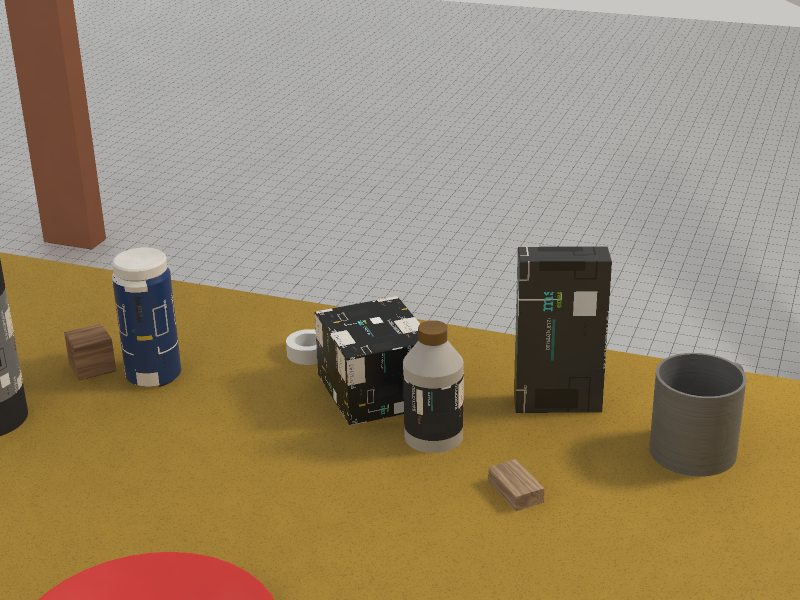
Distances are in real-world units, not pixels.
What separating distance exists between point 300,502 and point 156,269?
316 mm

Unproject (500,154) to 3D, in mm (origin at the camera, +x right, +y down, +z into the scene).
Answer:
(328, -475, 4131)

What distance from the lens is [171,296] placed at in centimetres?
140.6

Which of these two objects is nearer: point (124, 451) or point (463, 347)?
point (124, 451)

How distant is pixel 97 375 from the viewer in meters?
1.460

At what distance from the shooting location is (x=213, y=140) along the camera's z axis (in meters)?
4.299

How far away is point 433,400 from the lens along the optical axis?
4.201 feet

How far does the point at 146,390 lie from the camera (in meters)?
1.431

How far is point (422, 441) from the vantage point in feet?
4.286

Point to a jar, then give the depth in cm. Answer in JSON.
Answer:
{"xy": [146, 317], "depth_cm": 138.8}

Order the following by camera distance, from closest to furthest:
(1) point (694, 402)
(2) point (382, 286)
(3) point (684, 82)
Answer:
(1) point (694, 402)
(2) point (382, 286)
(3) point (684, 82)

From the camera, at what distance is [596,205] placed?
147.43 inches

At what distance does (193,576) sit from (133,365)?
364mm

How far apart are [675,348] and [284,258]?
43.38 inches

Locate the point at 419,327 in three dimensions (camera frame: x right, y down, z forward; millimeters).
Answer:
(20, 28, 1277)

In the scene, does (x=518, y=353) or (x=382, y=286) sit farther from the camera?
(x=382, y=286)

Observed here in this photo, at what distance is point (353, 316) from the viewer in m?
1.401

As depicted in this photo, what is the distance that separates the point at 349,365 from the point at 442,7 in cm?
470.5
